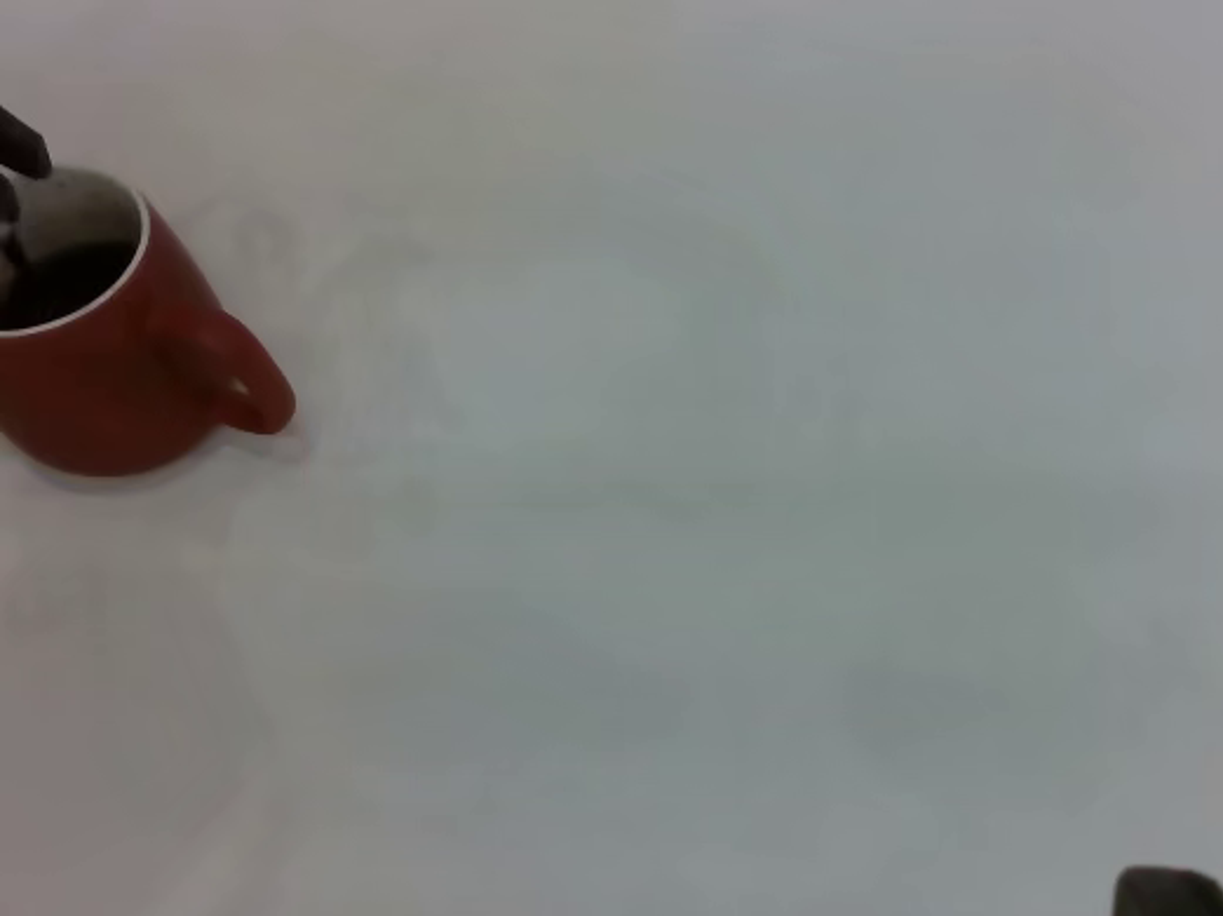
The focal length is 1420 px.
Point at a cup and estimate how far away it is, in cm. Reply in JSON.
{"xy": [106, 353], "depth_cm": 50.7}
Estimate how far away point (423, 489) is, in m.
0.550
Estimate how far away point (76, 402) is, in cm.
51.9
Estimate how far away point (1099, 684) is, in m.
0.518
